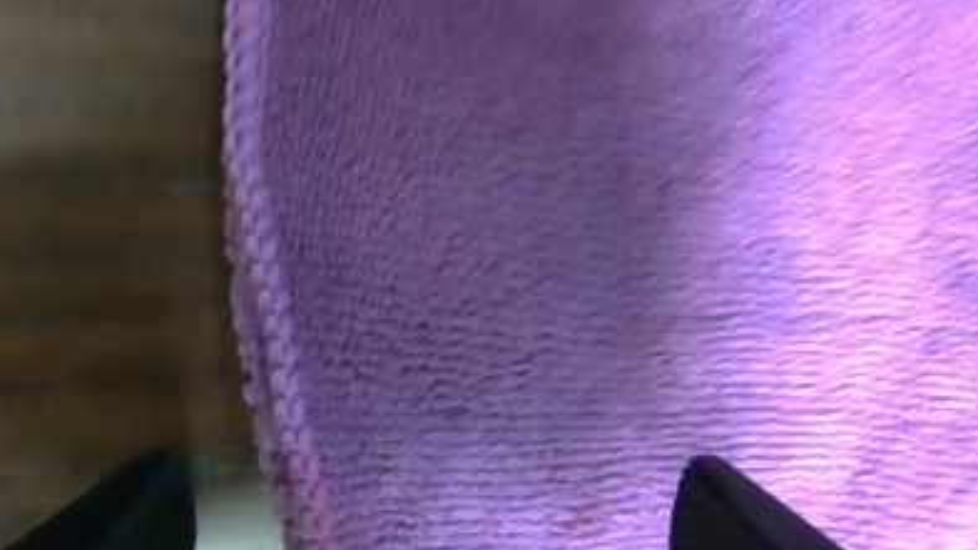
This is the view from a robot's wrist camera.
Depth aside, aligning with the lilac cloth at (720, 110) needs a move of 4.1 cm to the right and 3.6 cm up.
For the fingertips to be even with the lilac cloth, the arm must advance 3.4 cm.
